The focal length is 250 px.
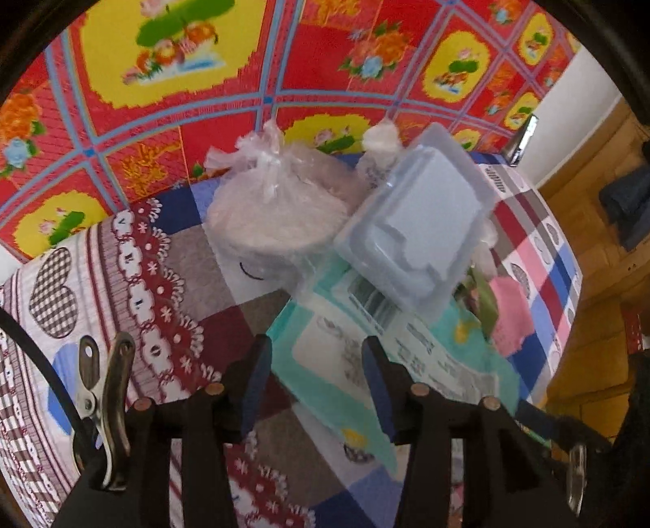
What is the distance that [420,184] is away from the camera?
0.417 ft

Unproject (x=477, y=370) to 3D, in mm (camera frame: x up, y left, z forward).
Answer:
(-76, -134, 163)

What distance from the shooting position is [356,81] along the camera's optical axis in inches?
6.82

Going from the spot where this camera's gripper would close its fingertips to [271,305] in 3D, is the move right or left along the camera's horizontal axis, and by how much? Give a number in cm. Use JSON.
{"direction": "left", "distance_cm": 3.1}

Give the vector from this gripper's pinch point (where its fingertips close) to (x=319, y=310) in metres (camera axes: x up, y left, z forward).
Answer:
(0.016, -0.003, 0.010)

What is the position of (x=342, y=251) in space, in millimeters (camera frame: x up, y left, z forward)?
(15, -16, 146)

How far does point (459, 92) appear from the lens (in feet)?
0.715

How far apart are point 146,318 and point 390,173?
18.7 cm

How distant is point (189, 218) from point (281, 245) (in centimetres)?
9.6

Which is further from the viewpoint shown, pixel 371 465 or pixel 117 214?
pixel 117 214

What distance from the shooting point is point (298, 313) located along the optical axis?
0.470 ft

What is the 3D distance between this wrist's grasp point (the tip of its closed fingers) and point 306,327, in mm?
10

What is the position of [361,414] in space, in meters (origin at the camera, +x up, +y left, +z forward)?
(-0.072, -0.024, 0.115)

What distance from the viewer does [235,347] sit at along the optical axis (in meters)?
0.159

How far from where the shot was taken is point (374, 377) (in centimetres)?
9.0

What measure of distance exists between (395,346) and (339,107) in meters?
0.217

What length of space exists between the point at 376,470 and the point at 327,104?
12.25 inches

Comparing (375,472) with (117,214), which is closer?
(375,472)

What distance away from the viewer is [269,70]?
134mm

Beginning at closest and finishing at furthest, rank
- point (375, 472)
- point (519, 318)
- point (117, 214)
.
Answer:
1. point (375, 472)
2. point (117, 214)
3. point (519, 318)

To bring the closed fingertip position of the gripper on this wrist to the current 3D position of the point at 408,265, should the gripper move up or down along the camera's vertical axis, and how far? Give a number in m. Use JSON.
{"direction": "up", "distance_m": 0.041}

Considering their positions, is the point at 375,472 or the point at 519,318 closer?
the point at 375,472

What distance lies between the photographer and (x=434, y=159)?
0.426ft

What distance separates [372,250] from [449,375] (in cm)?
11.7

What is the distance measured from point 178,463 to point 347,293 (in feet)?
0.546

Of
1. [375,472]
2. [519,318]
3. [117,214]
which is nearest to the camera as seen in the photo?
[375,472]

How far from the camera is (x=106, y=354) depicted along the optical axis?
0.129 m
